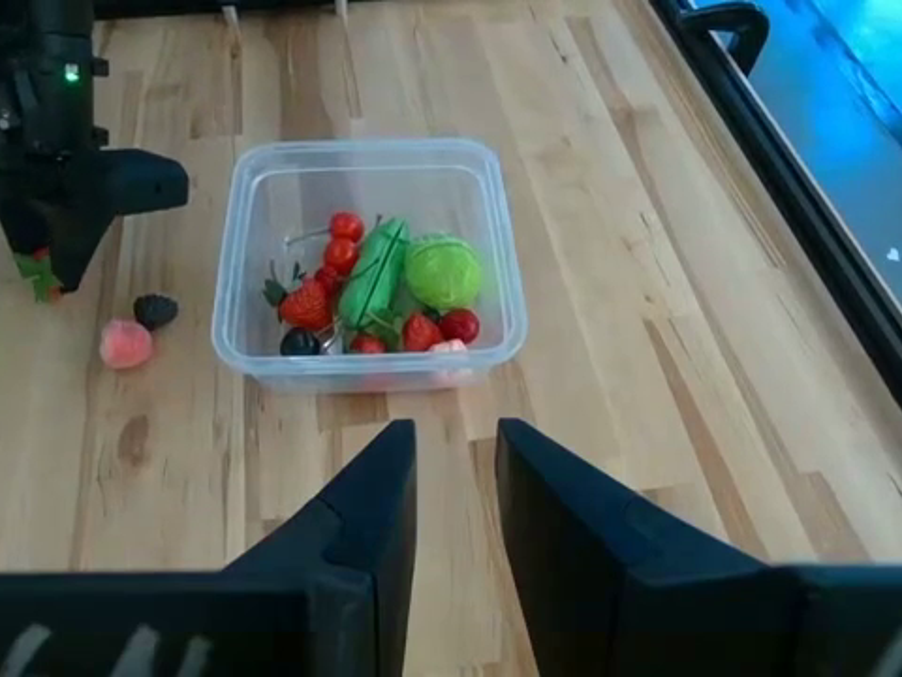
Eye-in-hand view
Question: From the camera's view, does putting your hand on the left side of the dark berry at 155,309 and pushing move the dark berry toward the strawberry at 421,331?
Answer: yes

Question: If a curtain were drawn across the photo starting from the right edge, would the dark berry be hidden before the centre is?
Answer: no

